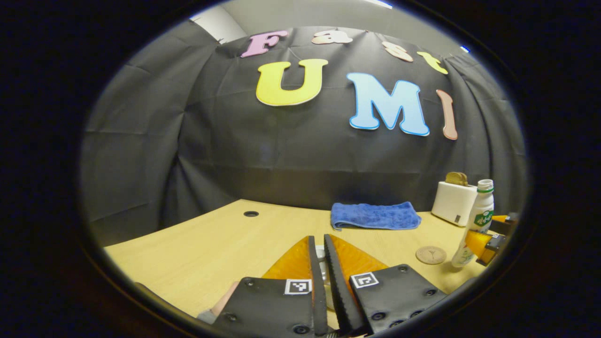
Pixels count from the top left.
Now find how far point <229, 115> is from point <417, 181>.
a. 56 cm b. 247 cm c. 151 cm d. 92 cm
d. 92 cm
Please tell me the depth of point <417, 181> as seen from the camera.
a. 179 cm b. 49 cm c. 116 cm d. 75 cm
b. 49 cm
Check whether the distance from the camera to point <203, 175> exceeds 50 cm.
a. Yes b. No
a. Yes
is point <230, 175> closer than 40 cm to the camera
a. Yes b. No
b. No
how about point <381, 101>, is it farther than 40 cm from the camera
a. No b. Yes
b. Yes
How far does the camera sit from point <298, 71>?
a. 60 cm b. 16 cm c. 31 cm d. 114 cm
a. 60 cm
Depth reading at point <179, 134>?
a. 196 cm b. 347 cm c. 63 cm d. 111 cm
c. 63 cm
